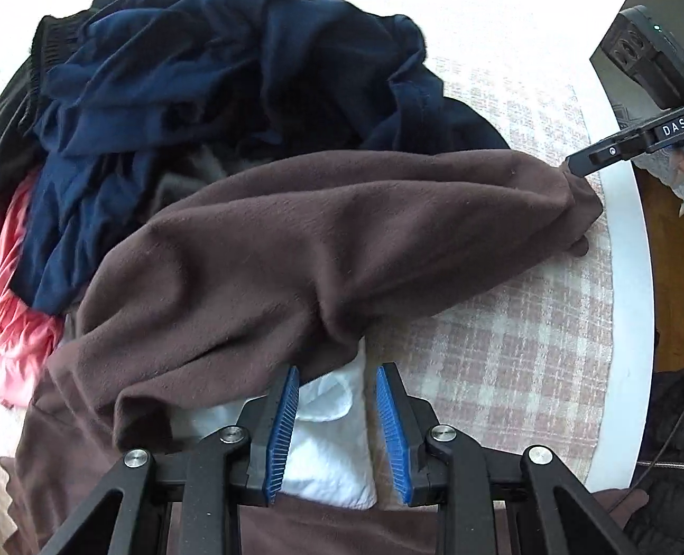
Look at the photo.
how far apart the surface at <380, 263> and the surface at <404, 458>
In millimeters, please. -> 76 mm
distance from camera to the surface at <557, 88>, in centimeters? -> 27.6 cm
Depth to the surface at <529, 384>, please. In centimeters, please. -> 18.1 cm
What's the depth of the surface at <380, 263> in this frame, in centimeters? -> 12.6 cm
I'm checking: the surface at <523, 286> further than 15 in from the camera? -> no
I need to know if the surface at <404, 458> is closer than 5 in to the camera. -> yes
